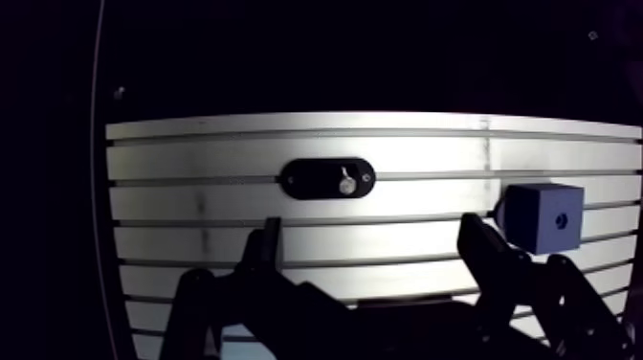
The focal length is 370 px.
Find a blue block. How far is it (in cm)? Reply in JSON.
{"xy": [543, 217], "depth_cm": 35.0}
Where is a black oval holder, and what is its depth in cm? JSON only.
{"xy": [306, 179], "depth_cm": 40.2}
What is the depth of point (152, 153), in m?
0.409
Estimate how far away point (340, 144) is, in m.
0.410
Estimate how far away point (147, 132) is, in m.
0.407
